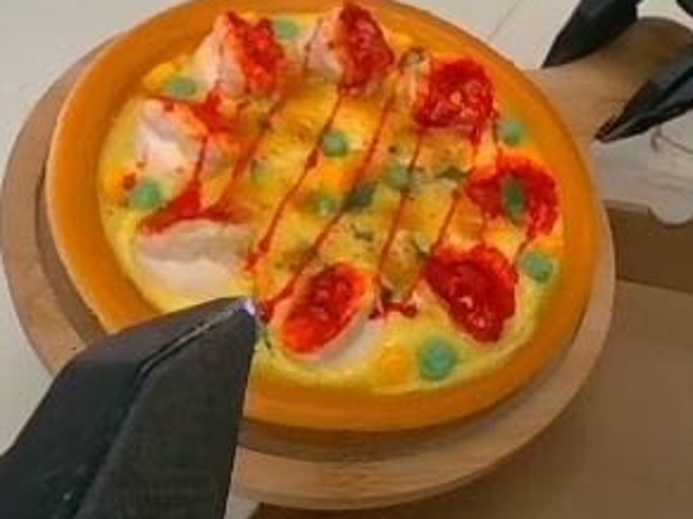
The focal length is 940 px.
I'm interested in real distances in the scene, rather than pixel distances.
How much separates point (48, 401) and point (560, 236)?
24.0 cm

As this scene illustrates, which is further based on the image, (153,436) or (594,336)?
(594,336)

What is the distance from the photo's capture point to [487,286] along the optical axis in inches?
11.02

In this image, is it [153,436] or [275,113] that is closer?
[153,436]

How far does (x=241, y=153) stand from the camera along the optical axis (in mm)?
294

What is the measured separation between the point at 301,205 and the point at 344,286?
31 millimetres

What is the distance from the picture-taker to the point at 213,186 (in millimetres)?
286

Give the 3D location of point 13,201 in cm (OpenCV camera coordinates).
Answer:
(-9.8, -1.8, 29.7)

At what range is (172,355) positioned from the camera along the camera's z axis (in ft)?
0.268

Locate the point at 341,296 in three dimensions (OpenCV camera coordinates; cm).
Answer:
(-0.1, 1.0, 27.1)

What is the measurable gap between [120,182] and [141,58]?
4.8cm

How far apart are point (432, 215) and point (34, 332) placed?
0.117 m

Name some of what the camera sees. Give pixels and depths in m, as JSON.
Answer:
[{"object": "pizza", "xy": [327, 198], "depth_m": 0.290}]

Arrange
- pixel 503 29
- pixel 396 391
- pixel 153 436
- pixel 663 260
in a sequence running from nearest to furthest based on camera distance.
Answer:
pixel 153 436 → pixel 396 391 → pixel 663 260 → pixel 503 29

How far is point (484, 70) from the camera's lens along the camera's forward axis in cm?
32.1

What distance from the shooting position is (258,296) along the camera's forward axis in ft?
0.884

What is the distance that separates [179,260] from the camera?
273 millimetres

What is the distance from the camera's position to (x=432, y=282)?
279mm
